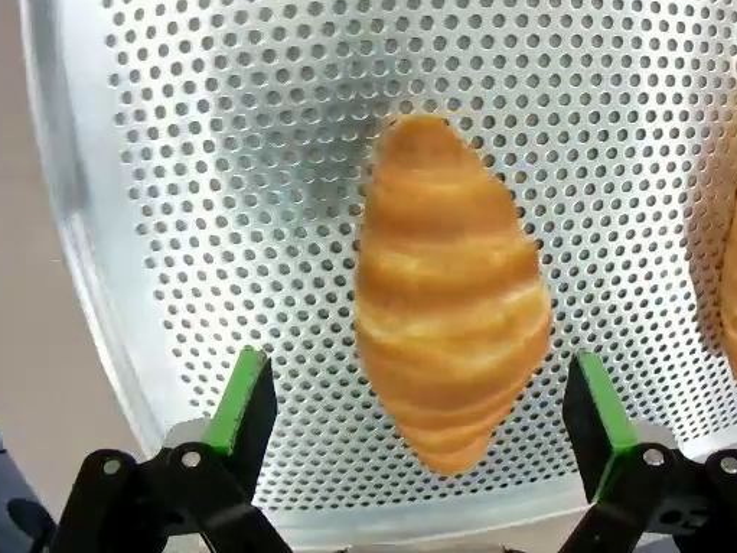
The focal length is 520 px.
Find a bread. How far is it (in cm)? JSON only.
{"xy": [452, 301], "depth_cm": 15.3}
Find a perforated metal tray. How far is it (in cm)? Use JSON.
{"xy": [231, 29], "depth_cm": 15.6}
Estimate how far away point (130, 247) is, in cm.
17.8
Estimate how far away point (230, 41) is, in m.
0.158
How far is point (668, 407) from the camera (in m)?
0.247
